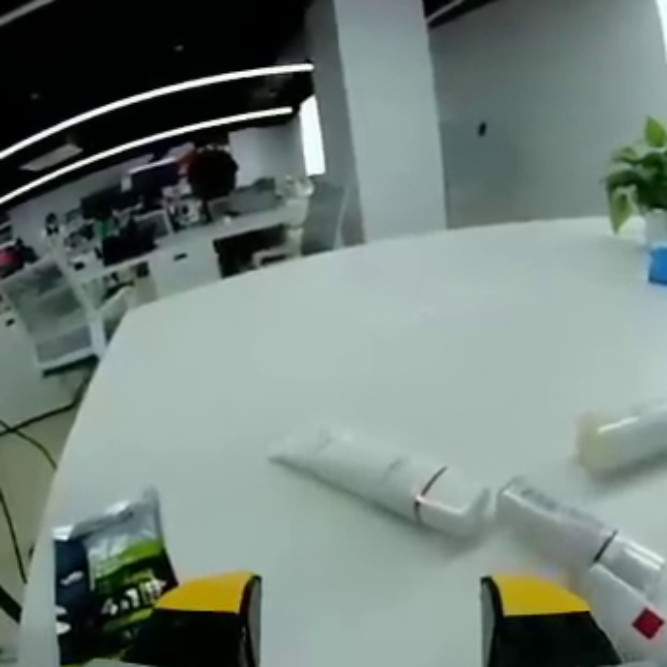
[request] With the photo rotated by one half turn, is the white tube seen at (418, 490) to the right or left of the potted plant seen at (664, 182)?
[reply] right
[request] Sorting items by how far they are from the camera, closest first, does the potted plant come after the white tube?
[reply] yes
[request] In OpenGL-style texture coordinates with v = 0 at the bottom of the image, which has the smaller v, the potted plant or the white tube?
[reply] the white tube
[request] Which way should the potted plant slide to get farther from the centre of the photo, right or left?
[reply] right
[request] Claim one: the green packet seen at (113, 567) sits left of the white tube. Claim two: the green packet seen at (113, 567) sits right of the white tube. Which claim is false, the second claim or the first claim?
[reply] the second claim
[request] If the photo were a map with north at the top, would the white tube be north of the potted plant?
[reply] no
